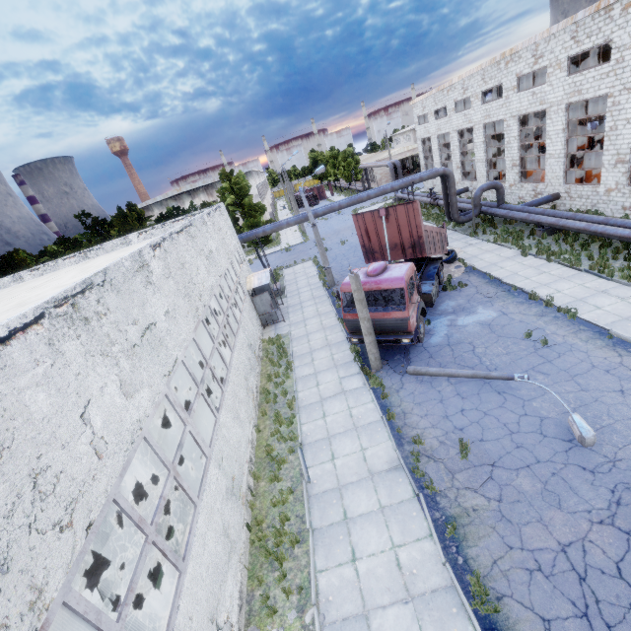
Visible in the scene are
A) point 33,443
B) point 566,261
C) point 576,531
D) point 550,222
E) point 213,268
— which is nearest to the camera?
point 33,443

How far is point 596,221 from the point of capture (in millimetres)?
17422

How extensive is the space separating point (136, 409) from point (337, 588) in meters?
6.11

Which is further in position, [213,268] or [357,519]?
[213,268]

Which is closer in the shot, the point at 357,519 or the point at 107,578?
the point at 357,519

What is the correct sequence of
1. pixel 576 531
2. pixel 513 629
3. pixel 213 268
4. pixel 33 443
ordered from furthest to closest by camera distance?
pixel 213 268
pixel 576 531
pixel 513 629
pixel 33 443

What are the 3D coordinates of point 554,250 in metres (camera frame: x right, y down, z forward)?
(13.37, -3.61, 17.64)

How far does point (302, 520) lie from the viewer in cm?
894

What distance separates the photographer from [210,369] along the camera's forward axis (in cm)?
1032

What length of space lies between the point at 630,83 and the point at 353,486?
24532 mm

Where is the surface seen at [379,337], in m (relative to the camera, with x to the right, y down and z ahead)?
(2.70, 0.94, 13.38)

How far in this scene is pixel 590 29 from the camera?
17781mm

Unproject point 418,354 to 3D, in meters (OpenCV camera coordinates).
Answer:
(4.51, 1.70, 13.80)

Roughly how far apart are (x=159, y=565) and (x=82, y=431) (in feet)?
22.6

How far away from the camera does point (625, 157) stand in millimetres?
18156

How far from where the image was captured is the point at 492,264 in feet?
62.8

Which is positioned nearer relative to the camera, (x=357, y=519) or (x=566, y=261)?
(x=357, y=519)

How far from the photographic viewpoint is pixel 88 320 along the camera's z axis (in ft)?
18.3

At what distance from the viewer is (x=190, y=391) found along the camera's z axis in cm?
1659

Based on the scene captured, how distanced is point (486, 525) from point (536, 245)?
17.6 m

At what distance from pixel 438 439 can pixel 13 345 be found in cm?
1030

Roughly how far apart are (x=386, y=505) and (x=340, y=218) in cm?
4282

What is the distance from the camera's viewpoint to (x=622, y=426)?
336 inches
